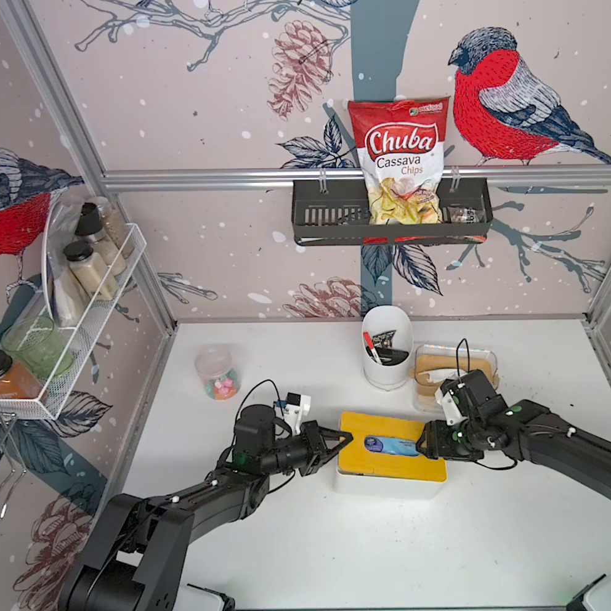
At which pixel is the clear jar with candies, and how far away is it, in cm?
(219, 370), 100.6 cm
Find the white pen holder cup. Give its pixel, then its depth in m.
(387, 331), 1.054 m
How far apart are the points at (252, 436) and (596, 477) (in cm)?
47.5
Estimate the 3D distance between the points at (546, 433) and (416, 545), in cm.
39.2
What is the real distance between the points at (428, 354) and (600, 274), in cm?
55.5
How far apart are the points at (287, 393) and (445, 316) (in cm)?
59.2
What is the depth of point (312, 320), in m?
1.269
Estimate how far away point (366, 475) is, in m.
0.847
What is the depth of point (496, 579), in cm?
83.0
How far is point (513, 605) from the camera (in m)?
0.791
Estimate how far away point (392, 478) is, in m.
0.841
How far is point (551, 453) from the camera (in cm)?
57.7
